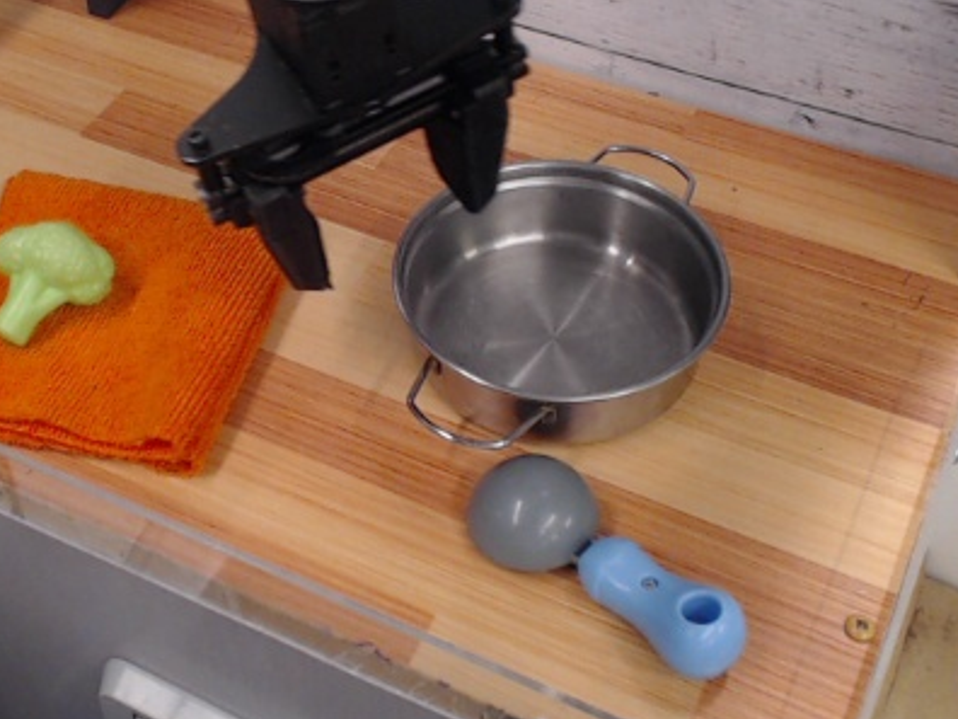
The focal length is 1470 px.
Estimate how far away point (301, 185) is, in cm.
40.0
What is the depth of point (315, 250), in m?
0.416
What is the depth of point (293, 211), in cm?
39.9
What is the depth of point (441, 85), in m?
0.411
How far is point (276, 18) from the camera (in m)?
0.381
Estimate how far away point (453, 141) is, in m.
0.432
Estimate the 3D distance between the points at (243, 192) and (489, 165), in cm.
7.6
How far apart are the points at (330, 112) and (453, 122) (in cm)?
5.1
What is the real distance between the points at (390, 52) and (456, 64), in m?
0.034
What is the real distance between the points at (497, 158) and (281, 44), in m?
0.076
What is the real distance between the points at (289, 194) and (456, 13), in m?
0.068
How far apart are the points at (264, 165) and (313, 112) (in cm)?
2.1
